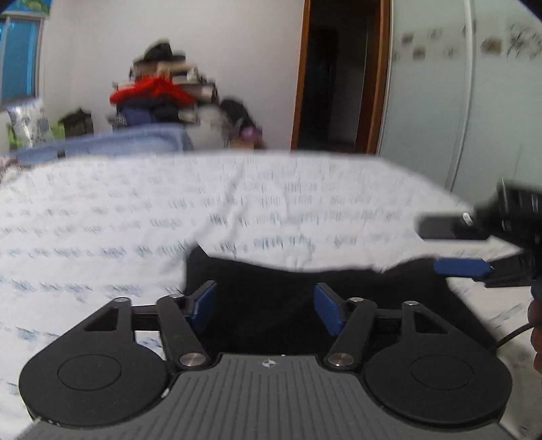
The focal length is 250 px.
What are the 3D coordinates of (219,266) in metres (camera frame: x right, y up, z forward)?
(-0.045, -0.038, 0.232)

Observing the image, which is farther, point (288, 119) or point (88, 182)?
point (288, 119)

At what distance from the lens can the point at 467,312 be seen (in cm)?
17.8

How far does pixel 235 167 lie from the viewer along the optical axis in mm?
558

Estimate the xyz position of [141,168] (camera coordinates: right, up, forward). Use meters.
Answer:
(-0.303, 0.138, 0.542)

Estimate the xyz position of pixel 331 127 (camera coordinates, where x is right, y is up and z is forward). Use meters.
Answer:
(0.955, 1.472, 3.481)

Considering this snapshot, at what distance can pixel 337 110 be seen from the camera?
10.985 feet

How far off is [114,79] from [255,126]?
5.378 feet

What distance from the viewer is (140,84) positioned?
4.882 feet

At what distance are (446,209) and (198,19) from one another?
8.350ft

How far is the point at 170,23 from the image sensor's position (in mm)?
1711

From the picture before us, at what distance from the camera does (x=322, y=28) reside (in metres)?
2.57

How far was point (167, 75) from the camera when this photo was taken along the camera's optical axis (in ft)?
5.29

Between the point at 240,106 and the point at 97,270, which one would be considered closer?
the point at 97,270

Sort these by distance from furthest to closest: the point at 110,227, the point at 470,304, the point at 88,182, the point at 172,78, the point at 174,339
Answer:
the point at 172,78 → the point at 88,182 → the point at 110,227 → the point at 470,304 → the point at 174,339

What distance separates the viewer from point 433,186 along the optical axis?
1.786ft

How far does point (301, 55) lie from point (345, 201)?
2217 millimetres

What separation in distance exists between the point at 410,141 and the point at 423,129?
0.406ft

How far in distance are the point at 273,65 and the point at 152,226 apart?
2305 millimetres

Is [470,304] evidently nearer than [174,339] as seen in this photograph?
No

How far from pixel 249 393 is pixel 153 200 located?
0.40m

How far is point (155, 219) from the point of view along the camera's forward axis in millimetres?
339

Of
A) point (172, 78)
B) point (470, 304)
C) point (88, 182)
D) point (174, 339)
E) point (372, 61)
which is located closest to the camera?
point (174, 339)
